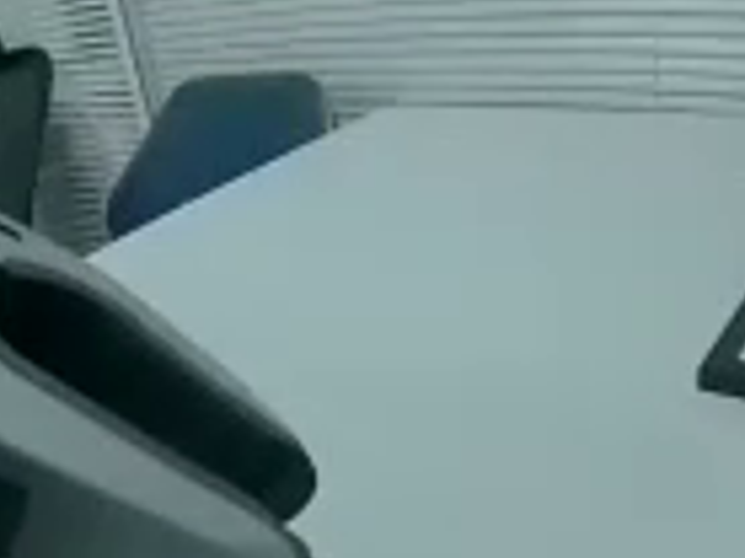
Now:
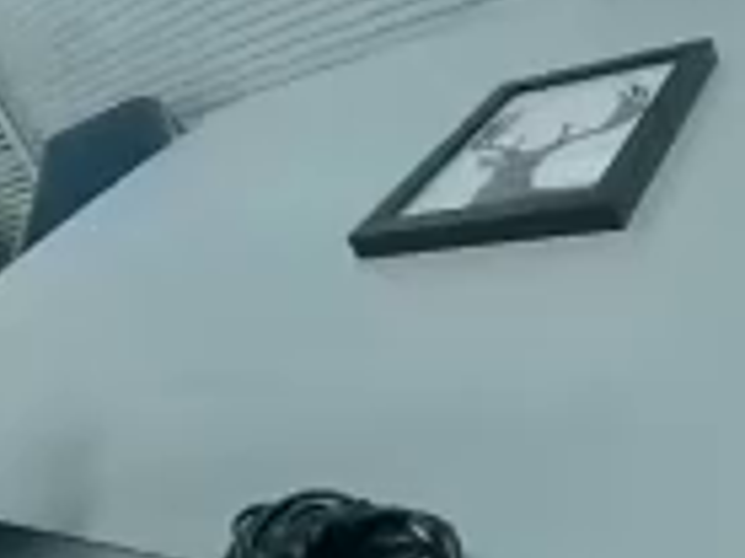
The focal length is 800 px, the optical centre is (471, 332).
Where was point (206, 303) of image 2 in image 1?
[507, 377]
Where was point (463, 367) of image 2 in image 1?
out of view
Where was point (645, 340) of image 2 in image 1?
out of view
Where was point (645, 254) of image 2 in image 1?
out of view
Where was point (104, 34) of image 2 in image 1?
out of view
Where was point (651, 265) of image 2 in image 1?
out of view
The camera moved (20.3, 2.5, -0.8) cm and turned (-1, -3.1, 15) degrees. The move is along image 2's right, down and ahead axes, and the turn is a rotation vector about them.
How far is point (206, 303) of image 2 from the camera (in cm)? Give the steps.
Same point in image 1: (507, 377)
Lens distortion: small
Corrected for the turn = (507, 377) rotated by (1, 3.1, -15) degrees = (559, 347)
Parallax in x = 559 − 206 = 353 px
Pixels from centre = 559 − 471 = 88 px
Depth = (focal length × move right − pixels from centre × move ahead) / parallax = (800 × 20.3 − 88 × (-0.8)) / 353 = (16240 − (-70.4)) / 353 = 16310.4 / 353 = 46.2 cm
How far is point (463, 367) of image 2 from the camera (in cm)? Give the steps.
Same point in image 1: out of view, so can't triangulate
Depth ≈ 29.3 cm
